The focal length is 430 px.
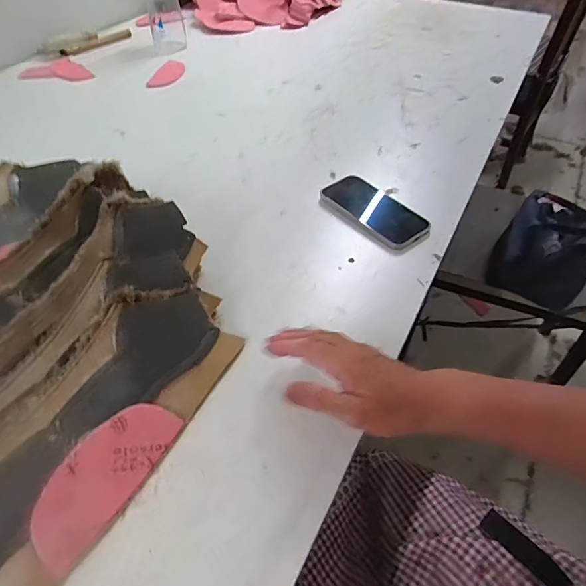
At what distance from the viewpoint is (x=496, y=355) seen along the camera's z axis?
1278 millimetres

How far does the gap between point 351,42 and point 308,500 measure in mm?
1065

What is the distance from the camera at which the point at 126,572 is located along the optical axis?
319 mm

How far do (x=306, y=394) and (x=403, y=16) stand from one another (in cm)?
110.4

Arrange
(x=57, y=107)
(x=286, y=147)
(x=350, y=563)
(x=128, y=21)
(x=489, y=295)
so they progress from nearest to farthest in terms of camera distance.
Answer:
(x=350, y=563)
(x=286, y=147)
(x=57, y=107)
(x=489, y=295)
(x=128, y=21)

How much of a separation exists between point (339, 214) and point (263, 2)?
0.87 meters

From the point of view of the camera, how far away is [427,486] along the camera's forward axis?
0.56m

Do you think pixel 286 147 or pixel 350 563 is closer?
pixel 350 563

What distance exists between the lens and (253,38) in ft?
3.63

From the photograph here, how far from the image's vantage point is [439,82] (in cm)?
89.9

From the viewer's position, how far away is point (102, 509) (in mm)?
340

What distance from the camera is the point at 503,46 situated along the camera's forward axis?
3.317 ft

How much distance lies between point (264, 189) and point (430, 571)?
539mm

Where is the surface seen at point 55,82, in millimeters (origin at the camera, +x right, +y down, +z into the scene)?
(-493, -438, 885)

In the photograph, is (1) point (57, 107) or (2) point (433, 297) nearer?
(1) point (57, 107)

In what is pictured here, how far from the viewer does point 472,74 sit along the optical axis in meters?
0.91

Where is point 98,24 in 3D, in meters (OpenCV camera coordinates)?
(-0.502, -0.693, 1.101)

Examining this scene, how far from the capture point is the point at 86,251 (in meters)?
0.39

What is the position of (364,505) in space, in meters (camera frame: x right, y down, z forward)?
(0.094, 0.280, 0.562)

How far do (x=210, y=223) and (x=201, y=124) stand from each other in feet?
0.86

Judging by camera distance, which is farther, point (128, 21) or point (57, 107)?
point (128, 21)

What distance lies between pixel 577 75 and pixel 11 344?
288.7 cm

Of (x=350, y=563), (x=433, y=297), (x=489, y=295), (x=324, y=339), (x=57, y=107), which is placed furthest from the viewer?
(x=433, y=297)
